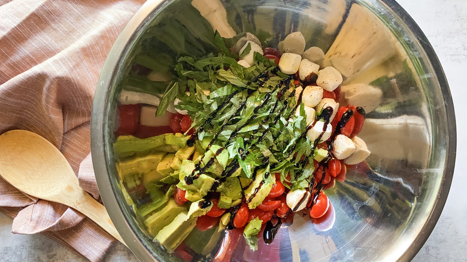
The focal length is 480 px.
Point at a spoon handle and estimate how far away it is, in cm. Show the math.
Pixel: (97, 214)
Opposite edges: (80, 197), (127, 246)
Size in pixels = sqrt((127 - 80)^2 + (246 - 197)^2) = 68 px
Actual size ≈ 7.2 cm
Distance = focal length * actual size / size in pixels = 480 * 7.2 / 68 = 50.8 cm
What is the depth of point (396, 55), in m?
0.454
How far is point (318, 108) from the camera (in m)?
0.499
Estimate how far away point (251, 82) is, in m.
0.497
